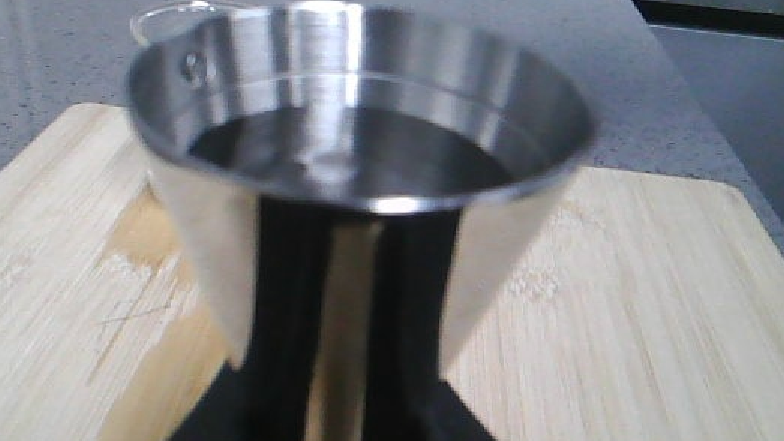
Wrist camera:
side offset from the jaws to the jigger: 0.4 centimeters to the right
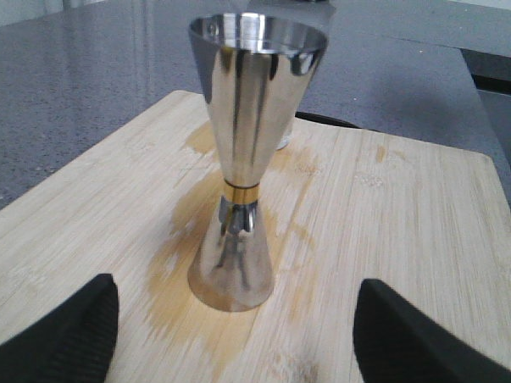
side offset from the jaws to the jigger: 0.6 centimeters to the right
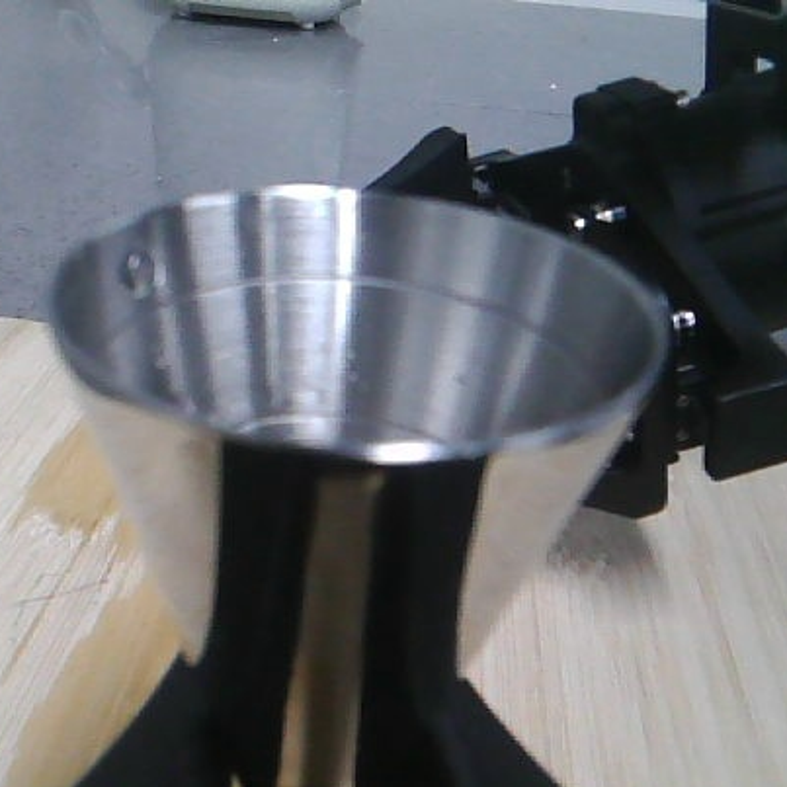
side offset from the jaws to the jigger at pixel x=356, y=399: 0.5 centimeters to the right
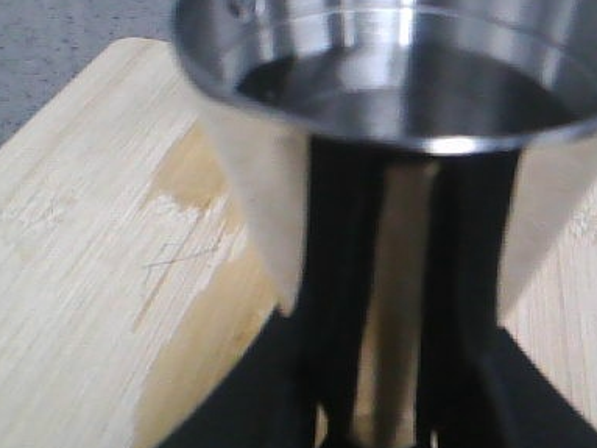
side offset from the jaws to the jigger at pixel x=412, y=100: 0.3 centimeters to the right
